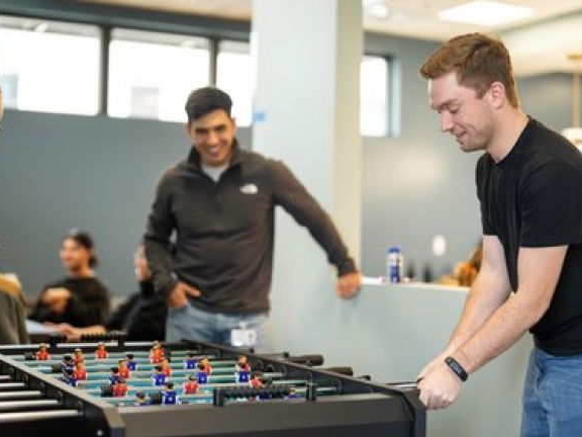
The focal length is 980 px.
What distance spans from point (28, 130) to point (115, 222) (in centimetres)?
104

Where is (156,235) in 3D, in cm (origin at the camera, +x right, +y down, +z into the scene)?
(-55, 7, 397)

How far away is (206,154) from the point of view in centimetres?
373

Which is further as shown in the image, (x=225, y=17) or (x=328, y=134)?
(x=225, y=17)

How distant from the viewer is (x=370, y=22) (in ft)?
28.2

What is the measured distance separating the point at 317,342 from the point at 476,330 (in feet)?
6.47

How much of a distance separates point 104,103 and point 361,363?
481 centimetres

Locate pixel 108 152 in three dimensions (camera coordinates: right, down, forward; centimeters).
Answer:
(-155, -56, 824)

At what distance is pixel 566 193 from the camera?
2.26 meters

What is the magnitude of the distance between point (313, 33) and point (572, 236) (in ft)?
8.76

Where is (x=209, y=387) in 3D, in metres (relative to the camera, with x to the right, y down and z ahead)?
(-0.21, 0.43, 2.46)

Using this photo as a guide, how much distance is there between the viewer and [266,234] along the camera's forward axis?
12.6ft

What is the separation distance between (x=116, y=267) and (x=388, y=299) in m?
4.63

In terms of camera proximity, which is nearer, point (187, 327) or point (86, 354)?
point (86, 354)

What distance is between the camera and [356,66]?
4585 mm

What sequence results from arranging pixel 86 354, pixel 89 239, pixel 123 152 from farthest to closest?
pixel 123 152 → pixel 89 239 → pixel 86 354

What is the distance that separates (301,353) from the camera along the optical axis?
4.69 meters

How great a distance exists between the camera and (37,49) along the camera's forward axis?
809 cm

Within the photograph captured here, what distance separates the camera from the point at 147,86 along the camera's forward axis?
27.9 ft

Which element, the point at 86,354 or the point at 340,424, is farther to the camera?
the point at 86,354

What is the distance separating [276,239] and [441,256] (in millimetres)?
4911

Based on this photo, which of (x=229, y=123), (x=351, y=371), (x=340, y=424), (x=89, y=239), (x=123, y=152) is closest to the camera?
(x=340, y=424)

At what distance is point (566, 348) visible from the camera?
2.41 meters
